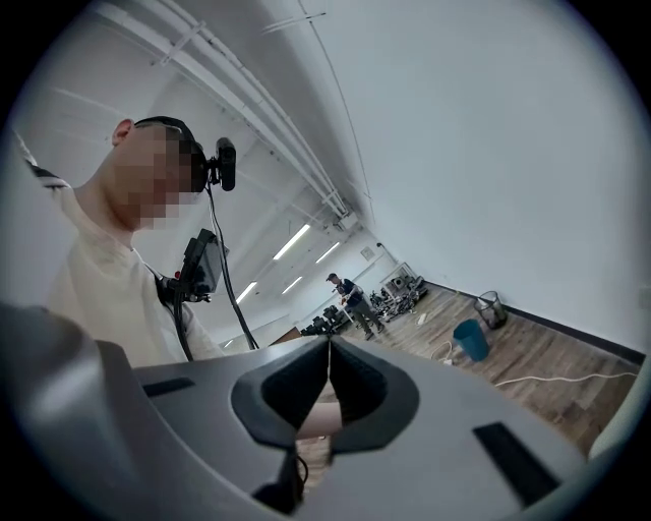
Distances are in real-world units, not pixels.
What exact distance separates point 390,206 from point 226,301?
5156mm

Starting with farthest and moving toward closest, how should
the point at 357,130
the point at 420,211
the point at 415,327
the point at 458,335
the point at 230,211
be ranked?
1. the point at 230,211
2. the point at 415,327
3. the point at 420,211
4. the point at 357,130
5. the point at 458,335

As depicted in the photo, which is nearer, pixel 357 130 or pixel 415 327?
pixel 357 130

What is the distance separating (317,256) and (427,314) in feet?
14.344

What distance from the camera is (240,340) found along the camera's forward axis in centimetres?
477.3

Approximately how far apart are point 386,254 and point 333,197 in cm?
314.5

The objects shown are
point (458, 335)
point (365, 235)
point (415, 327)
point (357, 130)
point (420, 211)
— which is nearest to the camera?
point (458, 335)

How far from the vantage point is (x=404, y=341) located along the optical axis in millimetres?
2086

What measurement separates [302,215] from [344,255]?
229.5cm

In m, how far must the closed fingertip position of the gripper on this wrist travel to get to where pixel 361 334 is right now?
4.301

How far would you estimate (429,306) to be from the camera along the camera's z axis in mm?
2424

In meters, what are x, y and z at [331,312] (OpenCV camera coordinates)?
(0.098, 1.865, 5.508)

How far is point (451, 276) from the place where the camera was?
6.058ft

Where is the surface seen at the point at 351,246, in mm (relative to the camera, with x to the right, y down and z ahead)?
(856, -585, 5644)

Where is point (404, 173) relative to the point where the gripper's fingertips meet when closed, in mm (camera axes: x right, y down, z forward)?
(677, -840, 1059)

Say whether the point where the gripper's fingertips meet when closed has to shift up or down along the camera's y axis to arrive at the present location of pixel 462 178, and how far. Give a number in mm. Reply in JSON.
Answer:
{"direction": "up", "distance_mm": 533}

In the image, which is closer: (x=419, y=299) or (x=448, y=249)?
(x=448, y=249)

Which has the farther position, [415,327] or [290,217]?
[290,217]

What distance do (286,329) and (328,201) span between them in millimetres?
5264

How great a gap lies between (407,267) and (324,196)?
3314 mm

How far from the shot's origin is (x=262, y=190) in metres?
2.872

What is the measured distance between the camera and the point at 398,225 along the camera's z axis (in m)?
2.413

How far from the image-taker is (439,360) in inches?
46.46

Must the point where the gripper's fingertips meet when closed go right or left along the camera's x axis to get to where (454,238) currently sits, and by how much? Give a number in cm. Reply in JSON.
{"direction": "right", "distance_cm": 118.5}

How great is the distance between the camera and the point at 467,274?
1361 millimetres

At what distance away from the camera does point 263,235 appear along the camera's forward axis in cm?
384.0

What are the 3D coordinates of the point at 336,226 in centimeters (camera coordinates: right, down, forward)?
(24.5, -114.3, 477.4)
